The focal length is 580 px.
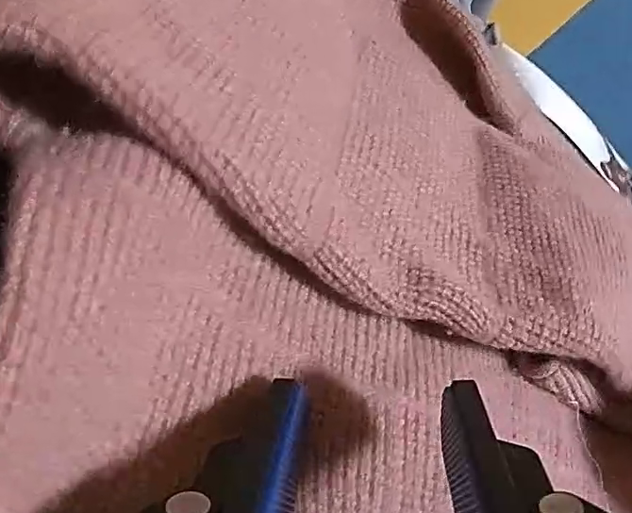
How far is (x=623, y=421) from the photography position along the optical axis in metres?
0.211

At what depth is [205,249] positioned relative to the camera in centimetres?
12.2

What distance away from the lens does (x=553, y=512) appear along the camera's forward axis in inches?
2.87

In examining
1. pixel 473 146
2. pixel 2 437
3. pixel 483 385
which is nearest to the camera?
pixel 2 437

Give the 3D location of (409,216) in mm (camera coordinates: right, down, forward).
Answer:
(26, -11, 161)

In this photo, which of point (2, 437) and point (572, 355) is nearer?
point (2, 437)

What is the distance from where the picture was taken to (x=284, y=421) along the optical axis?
102 millimetres

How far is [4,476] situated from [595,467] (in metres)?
0.197

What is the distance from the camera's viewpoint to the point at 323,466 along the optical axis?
12.0 centimetres

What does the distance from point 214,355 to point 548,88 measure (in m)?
0.800

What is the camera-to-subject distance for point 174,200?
4.44 inches

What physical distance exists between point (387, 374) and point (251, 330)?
1.58 inches

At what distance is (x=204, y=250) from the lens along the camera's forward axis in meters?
0.121

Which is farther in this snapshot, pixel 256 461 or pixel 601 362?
pixel 601 362

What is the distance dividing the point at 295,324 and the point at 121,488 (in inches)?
2.29

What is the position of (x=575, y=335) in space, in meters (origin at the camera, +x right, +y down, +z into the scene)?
(0.084, 0.026, 0.174)

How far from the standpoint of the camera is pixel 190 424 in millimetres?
109
